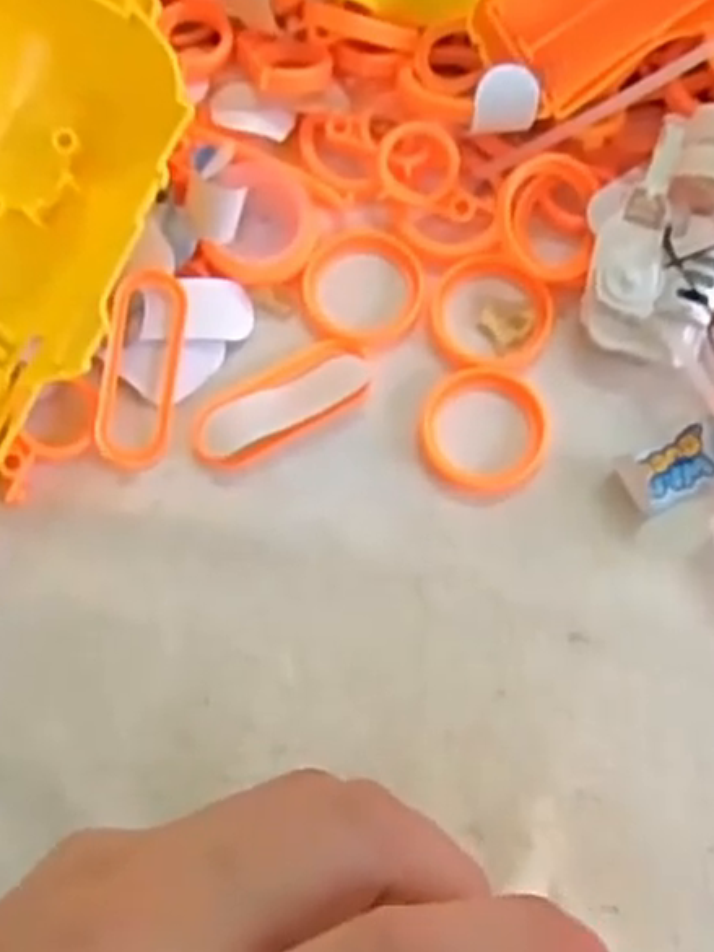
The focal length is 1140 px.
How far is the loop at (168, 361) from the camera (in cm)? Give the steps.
Opposite edges: (157, 270), (126, 472)
True size ≈ 5.6 cm
Apparent size = √((157 - 126)² + (472 - 270)²) = 204 px
Distance = focal length · true size / apparent size = 1140 · 5.6 / 204 = 31.3 cm
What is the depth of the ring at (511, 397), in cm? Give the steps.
Opposite edges: (482, 366), (482, 501)
True size ≈ 3.7 cm
Apparent size = 501 - 366 = 135 px
Distance = focal length · true size / apparent size = 1140 · 3.7 / 135 = 31.2 cm
